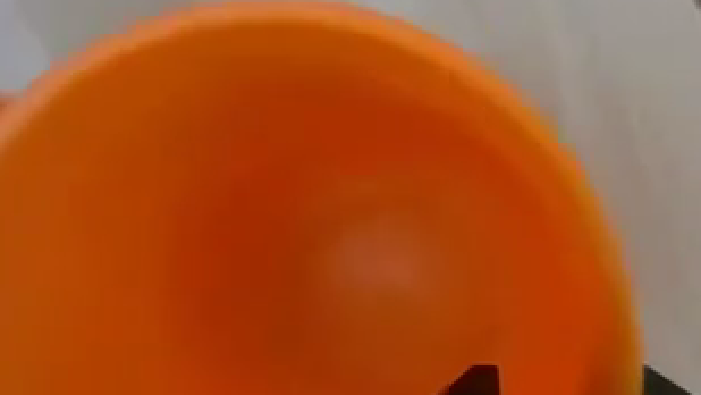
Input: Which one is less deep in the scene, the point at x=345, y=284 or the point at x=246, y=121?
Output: That's the point at x=246, y=121.
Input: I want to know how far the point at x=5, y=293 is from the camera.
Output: I'd estimate 4.0 inches.
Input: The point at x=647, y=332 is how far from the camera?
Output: That's 6.4 inches.
